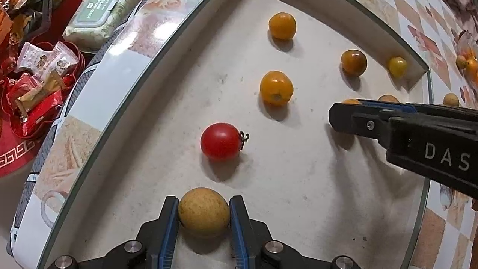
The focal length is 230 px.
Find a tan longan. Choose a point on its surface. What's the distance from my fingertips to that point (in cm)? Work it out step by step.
Where the fingertips would meet: pixel (204, 203), depth ≈ 13.1 cm
Tan longan: pixel (203, 212), depth ≈ 10.7 cm
Ahead = object depth − fingertip depth = 10.7 − 13.1 = -2.4 cm
Right of the fingertips ≈ 0.0 cm
Down from the fingertips ≈ -0.1 cm
Straight-line distance = √(ahead² + right² + down²) = √((-2.4)² + 0.0² + (-0.1)²) = 2.4 cm
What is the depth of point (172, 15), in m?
0.165
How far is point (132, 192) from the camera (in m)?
0.129
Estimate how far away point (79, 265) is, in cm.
6.9
